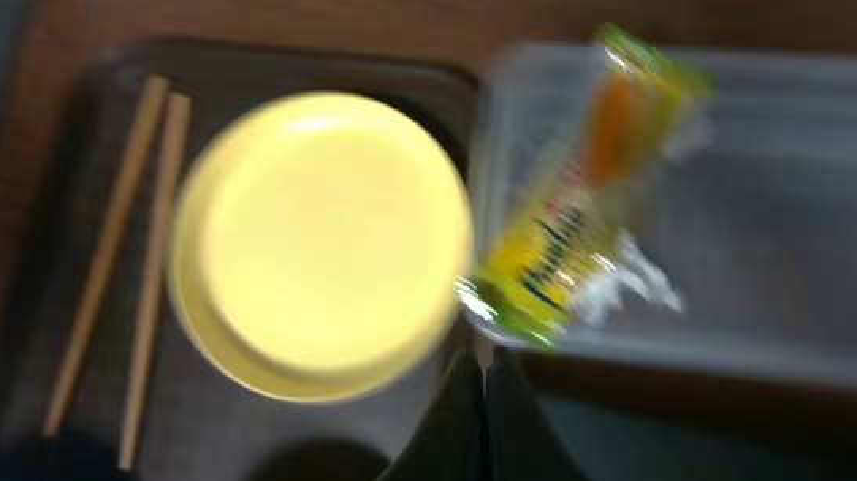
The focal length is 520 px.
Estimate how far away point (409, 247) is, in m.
0.317
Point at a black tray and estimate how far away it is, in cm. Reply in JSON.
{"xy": [216, 426], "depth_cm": 31.0}
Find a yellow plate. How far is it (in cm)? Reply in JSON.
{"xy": [322, 236], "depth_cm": 32.5}
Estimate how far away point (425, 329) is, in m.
0.302
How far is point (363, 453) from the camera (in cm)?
29.9
